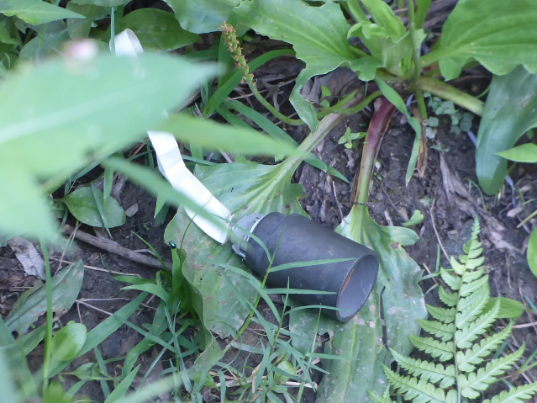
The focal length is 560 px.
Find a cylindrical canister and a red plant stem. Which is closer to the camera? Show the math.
Cylindrical canister: at (310, 248), depth ≈ 28.6 cm
Red plant stem: at (372, 145), depth ≈ 34.1 cm
Comparison: 28.6 < 34.1
Answer: cylindrical canister
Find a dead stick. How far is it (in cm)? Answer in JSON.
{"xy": [114, 248], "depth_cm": 29.5}
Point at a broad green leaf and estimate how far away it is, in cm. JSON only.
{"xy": [200, 247], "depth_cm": 29.2}
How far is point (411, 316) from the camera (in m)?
0.304
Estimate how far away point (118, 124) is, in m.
0.131
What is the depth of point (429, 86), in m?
0.351
